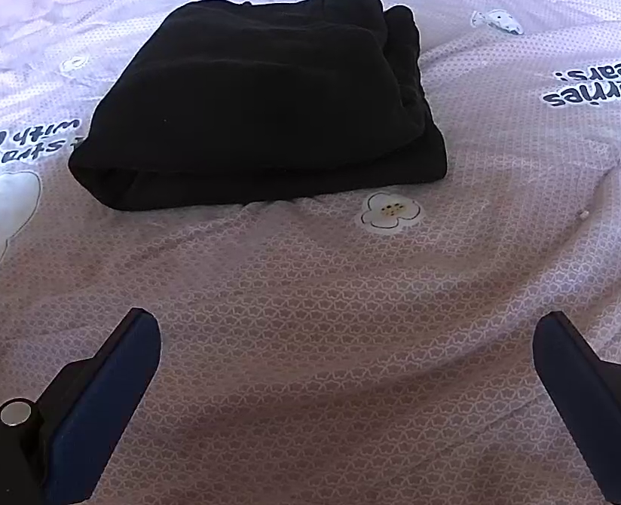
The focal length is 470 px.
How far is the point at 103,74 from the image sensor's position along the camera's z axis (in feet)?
1.31

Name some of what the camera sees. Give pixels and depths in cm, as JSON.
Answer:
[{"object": "folded garment", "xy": [260, 99], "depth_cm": 21.9}, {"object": "bed cover", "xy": [426, 295], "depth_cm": 17.8}]

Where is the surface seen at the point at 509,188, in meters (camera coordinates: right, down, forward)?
(0.103, -0.031, 0.222)

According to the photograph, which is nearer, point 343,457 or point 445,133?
point 343,457

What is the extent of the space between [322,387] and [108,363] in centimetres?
8.5

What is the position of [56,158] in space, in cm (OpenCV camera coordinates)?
(-19.6, -6.5, 31.0)

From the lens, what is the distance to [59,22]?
0.51 metres

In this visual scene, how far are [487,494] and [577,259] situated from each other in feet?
0.34

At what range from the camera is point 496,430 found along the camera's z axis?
0.14 metres

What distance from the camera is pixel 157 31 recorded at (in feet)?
1.07

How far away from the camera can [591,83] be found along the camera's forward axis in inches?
11.57

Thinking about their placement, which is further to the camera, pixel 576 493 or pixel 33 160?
pixel 33 160

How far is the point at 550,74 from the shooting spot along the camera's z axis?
1.031 ft

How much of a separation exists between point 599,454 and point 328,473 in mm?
90

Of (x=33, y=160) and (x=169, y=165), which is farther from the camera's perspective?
(x=33, y=160)

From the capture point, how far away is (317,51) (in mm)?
231

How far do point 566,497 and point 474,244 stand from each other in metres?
0.12

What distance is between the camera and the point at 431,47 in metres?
0.35
